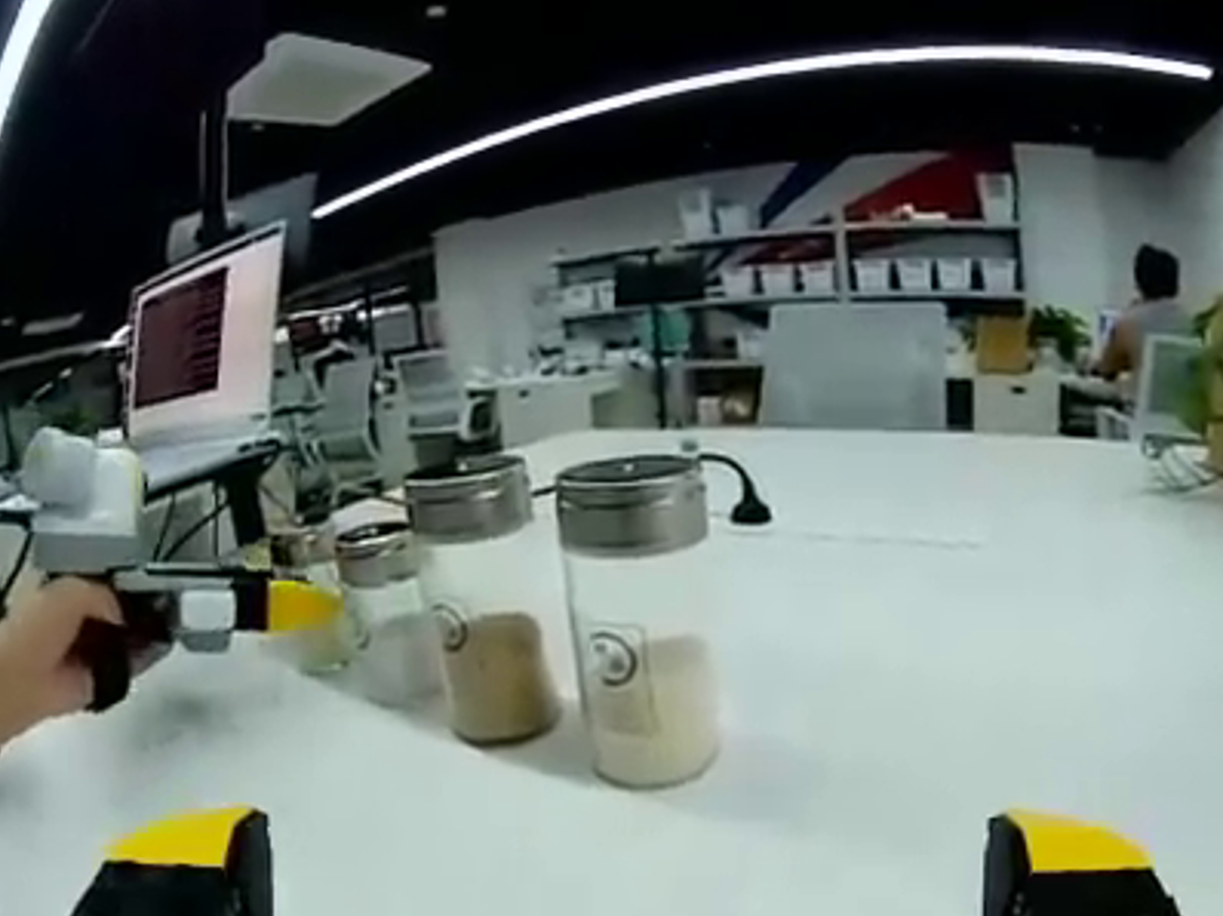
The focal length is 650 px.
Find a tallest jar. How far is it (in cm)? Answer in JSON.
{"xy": [465, 508], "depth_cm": 24.9}
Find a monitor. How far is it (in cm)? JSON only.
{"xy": [204, 318], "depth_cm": 63.4}
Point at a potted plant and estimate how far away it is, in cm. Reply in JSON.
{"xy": [1058, 330], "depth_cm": 247.2}
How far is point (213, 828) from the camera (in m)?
0.082
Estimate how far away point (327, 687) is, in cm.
33.9
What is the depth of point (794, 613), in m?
0.391
